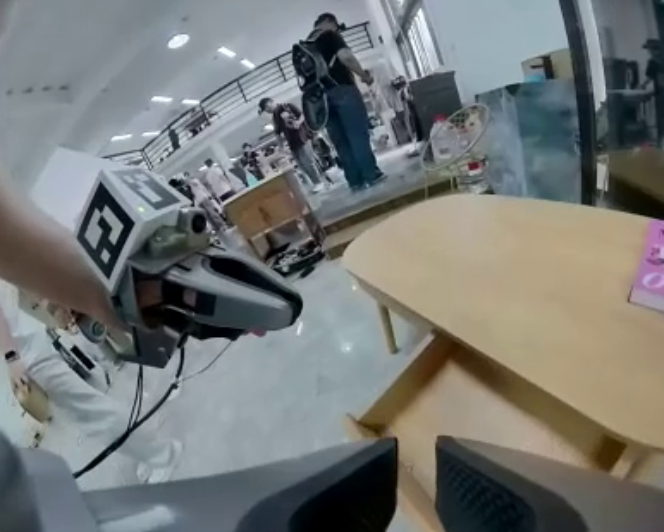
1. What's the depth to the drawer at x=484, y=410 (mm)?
307 mm
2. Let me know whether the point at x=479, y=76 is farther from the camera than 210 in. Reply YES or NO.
NO
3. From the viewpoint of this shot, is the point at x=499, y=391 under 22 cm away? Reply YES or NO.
NO
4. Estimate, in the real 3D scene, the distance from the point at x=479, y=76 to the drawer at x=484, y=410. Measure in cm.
306.1 cm
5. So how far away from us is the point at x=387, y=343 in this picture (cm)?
95.0 cm
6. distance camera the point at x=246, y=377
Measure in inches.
52.3 in
